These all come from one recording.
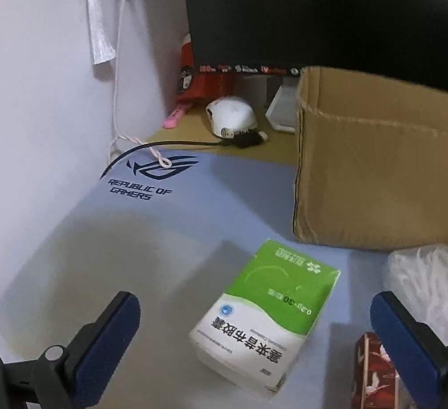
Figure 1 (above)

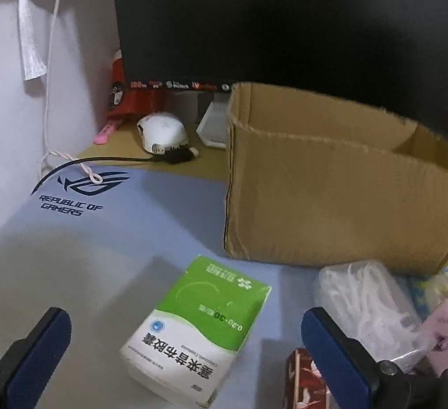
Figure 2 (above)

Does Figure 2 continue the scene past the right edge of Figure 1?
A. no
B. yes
B
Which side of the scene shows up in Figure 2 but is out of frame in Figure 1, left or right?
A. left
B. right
B
